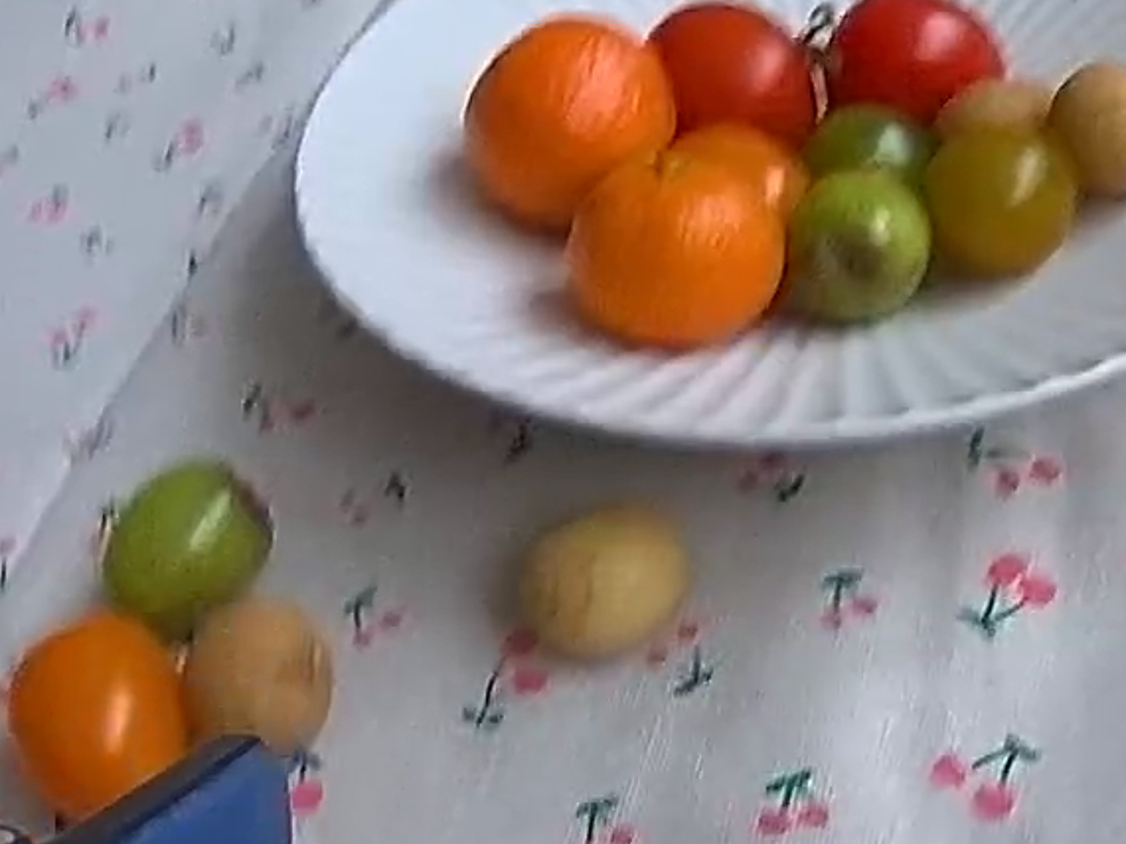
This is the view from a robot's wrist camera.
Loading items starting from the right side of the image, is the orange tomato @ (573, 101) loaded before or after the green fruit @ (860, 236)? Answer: After
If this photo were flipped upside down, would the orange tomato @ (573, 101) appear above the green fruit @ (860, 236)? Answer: No
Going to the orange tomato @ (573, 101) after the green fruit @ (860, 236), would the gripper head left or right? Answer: Left
